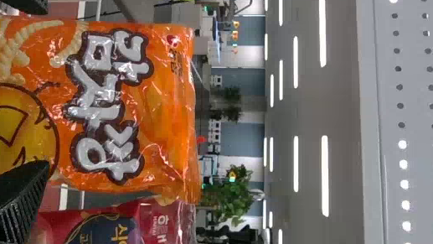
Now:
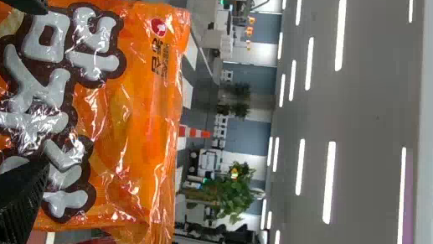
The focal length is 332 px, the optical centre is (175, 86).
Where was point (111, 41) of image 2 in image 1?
[142, 53]
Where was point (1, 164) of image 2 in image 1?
[77, 144]
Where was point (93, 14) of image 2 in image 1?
[127, 35]
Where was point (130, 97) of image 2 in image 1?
[159, 91]
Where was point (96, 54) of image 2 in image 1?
[132, 62]
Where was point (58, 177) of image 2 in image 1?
[117, 151]
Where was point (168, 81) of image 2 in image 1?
[184, 78]
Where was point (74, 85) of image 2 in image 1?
[121, 85]
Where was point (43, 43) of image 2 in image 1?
[96, 57]
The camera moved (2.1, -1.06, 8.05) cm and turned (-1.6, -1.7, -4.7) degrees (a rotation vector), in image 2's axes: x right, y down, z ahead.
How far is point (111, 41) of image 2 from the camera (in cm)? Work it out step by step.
In image 1: (142, 53)
Lens distortion: small
Corrected for the turn = (142, 53) rotated by (1.6, 1.7, 4.7) degrees = (155, 42)
Parallax in x = 155 - 111 = 44 px
Pixels from centre = 155 - 175 = -20 px
Depth = (focal length * move right - pixels from centre * move ahead) / parallax = (332 * 2.1 - (-20) * 8.05) / 44 = (697.2 - (-161)) / 44 = 858.2 / 44 = 19.5 cm
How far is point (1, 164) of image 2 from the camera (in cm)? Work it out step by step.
In image 1: (77, 144)
Lens distortion: small
Corrected for the turn = (77, 144) rotated by (1.6, 1.7, 4.7) degrees = (84, 126)
Parallax in x = 84 - 1 = 83 px
Pixels from centre = 84 - 175 = -91 px
Depth = (focal length * move right - pixels from centre * move ahead) / parallax = (332 * 2.1 - (-91) * 8.05) / 83 = (697.2 - (-732.55)) / 83 = 1429.75 / 83 = 17.2 cm
